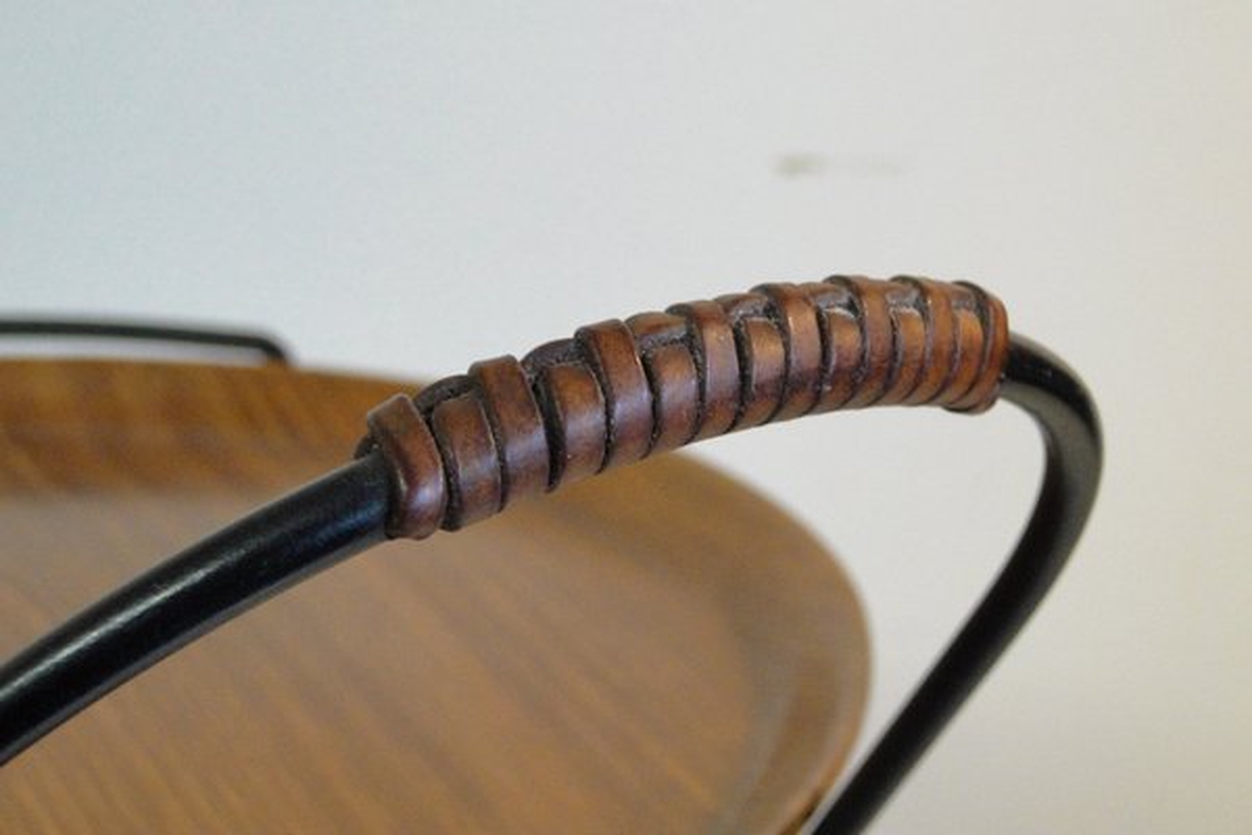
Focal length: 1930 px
Input: Which of the spot at pixel (x=1054, y=545) and the spot at pixel (x=209, y=566) is the camera farther from?
Output: spot at pixel (x=1054, y=545)
Input: Guess how far the leather strap coil is from the lens. (Unit: cm) Number only.
Output: 27.9
Input: Guess how far the spot at pixel (x=662, y=422) is from the lens. (Unit: cm) Number only.
Output: 28.0
Input: Report the depth value at the spot at pixel (x=635, y=391). (Unit: cm) Number only.
Output: 27.5
Input: Give me the direct distance from the spot at pixel (x=635, y=391) to the spot at pixel (x=209, y=566). (Unit: cm) Number only.
Output: 6.5
